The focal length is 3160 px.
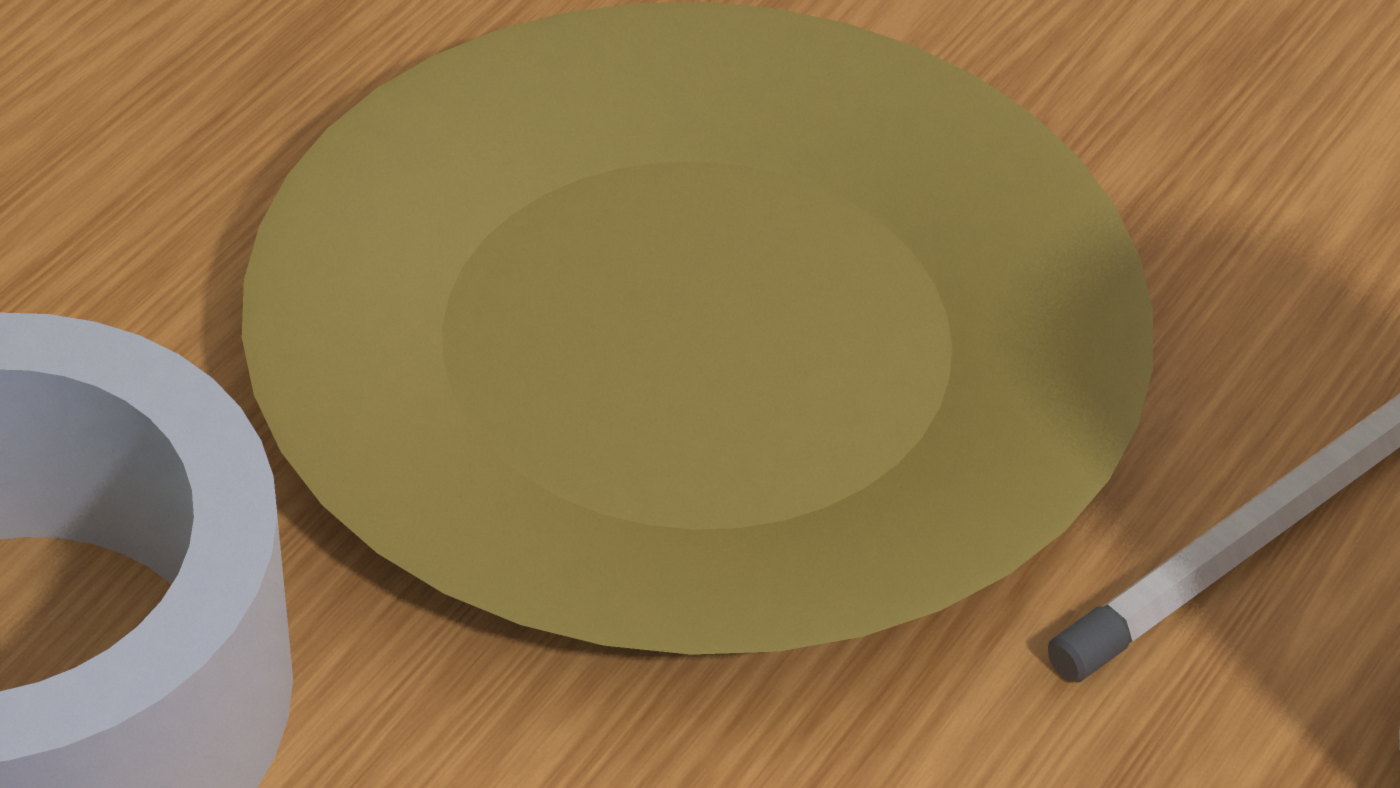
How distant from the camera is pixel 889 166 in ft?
2.262

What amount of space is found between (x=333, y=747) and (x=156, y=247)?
0.140 meters

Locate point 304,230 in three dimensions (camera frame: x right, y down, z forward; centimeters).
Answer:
(-8.3, -3.4, 66.1)

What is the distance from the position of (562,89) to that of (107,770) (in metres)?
0.219

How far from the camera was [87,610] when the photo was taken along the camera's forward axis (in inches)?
23.95

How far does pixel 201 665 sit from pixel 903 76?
9.37 inches

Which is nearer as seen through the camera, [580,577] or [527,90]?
[580,577]

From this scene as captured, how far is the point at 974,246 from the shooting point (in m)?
0.673

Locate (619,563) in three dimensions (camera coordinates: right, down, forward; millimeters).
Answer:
(-15, 33, 607)

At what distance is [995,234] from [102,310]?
19.0cm

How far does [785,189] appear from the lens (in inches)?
27.16

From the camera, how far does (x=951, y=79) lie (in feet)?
2.294

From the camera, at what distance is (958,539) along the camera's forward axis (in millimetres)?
611

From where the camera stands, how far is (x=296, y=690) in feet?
1.959

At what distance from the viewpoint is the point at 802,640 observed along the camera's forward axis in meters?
0.589

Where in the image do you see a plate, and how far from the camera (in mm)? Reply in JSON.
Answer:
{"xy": [697, 328], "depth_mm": 660}

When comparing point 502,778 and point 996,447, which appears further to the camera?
point 996,447

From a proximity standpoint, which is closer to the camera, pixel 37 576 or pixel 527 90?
pixel 37 576
